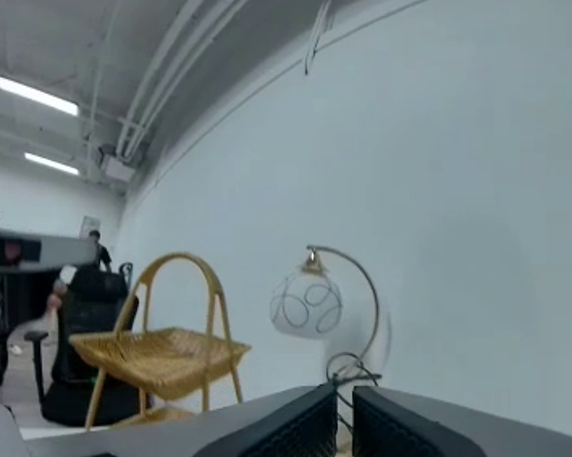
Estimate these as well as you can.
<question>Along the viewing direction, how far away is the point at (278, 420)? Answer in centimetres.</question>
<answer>6.7</answer>
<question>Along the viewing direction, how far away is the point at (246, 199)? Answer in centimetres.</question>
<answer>101.7</answer>
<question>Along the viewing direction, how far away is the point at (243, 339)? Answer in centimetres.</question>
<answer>77.5</answer>
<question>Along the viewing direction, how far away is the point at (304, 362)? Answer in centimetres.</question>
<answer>55.6</answer>
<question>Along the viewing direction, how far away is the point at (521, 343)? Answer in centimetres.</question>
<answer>24.1</answer>
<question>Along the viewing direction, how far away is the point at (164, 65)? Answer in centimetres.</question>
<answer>197.0</answer>
